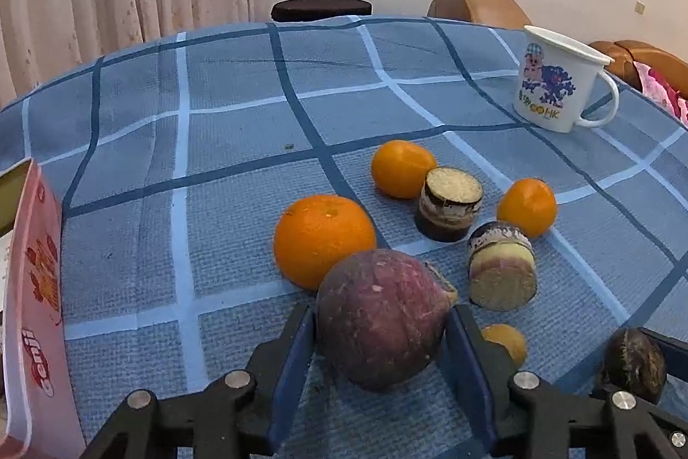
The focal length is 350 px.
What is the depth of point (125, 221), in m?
0.178
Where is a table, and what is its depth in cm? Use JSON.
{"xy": [241, 91], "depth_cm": 30.1}
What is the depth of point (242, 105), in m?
0.291
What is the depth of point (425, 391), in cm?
12.9
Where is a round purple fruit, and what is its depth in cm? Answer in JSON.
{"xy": [381, 321], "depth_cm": 10.5}
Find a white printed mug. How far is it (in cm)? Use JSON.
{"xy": [557, 88], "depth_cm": 29.0}
